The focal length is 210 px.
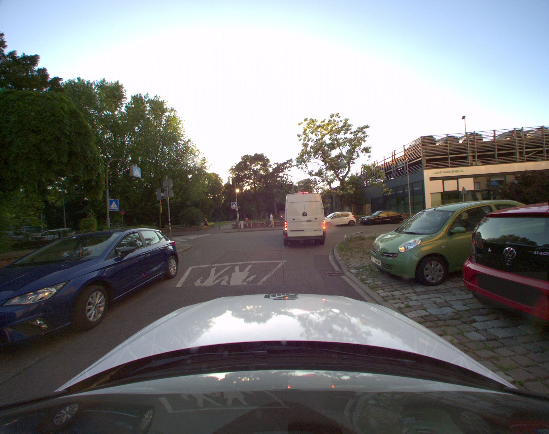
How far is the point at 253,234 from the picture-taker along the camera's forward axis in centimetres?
1729

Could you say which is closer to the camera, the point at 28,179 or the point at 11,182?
the point at 28,179

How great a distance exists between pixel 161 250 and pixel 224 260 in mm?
2675

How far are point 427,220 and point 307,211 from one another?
5.24 meters

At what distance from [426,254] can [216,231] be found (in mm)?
22617

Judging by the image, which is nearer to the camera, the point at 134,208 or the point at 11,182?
the point at 11,182

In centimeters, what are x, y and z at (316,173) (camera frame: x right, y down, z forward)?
(440, -481, 2374)

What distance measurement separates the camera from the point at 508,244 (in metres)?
2.41

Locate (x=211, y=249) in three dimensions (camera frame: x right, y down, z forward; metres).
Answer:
(-3.38, 1.70, 10.38)

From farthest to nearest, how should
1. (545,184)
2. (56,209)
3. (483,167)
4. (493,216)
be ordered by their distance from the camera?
(56,209) → (483,167) → (545,184) → (493,216)

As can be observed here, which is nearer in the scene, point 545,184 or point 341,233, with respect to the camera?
point 545,184

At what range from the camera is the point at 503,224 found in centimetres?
270

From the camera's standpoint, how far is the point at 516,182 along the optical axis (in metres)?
9.03

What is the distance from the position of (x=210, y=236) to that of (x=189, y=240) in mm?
1996

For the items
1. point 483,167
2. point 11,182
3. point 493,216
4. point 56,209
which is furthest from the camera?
point 56,209

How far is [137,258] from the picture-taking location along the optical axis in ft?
13.6

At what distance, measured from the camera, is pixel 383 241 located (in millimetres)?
4922

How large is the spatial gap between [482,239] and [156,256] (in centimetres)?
599

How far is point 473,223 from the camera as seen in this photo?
10.2 ft

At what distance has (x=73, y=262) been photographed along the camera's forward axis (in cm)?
322

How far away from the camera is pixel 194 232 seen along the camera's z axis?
25514mm

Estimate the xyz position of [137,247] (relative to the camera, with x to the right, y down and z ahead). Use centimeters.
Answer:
(-273, 62, 399)

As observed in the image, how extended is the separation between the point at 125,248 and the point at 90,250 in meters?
1.23
